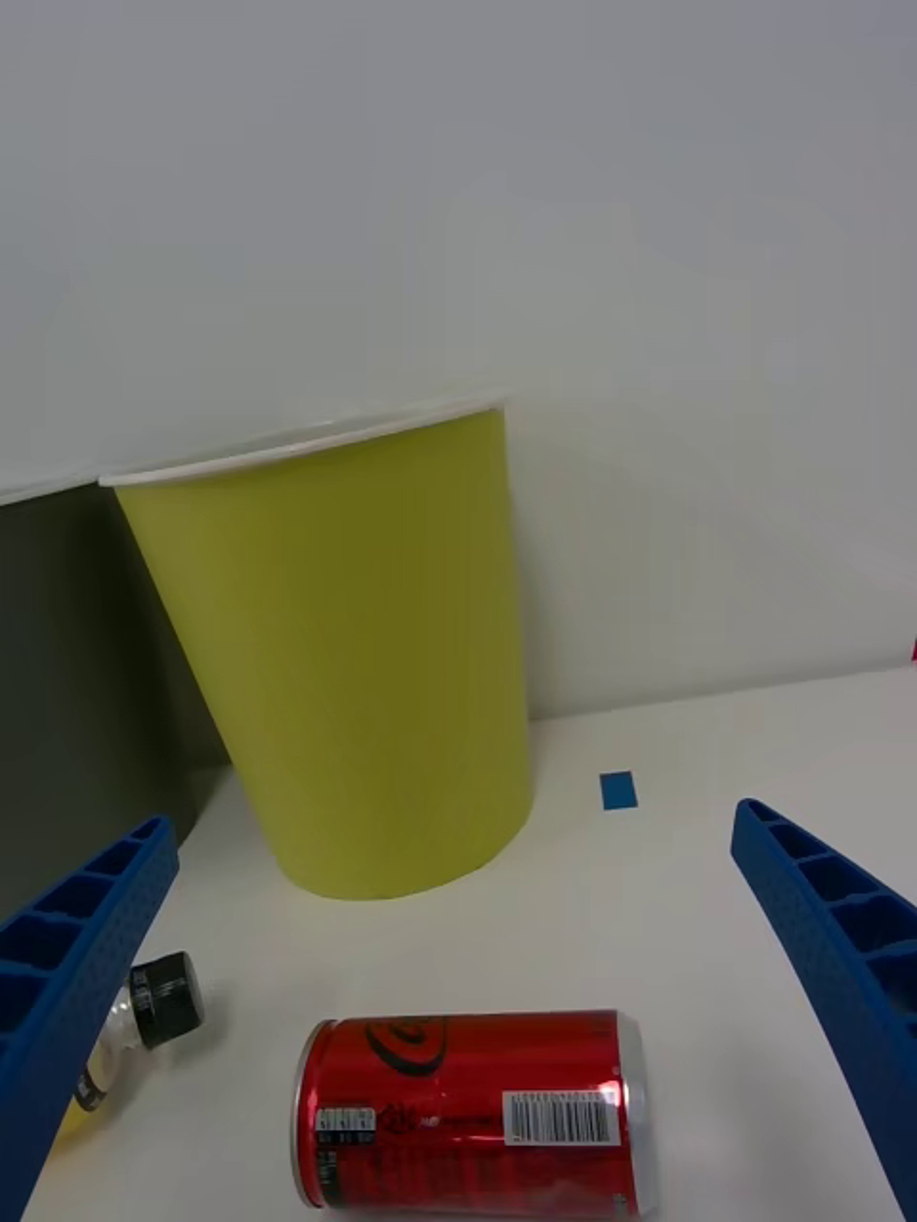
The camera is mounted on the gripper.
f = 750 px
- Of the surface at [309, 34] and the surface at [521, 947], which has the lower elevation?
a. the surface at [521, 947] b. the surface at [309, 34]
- a
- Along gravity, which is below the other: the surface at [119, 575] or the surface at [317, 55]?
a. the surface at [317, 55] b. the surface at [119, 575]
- b
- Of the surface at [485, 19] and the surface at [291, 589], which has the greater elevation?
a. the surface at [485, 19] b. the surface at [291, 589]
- a
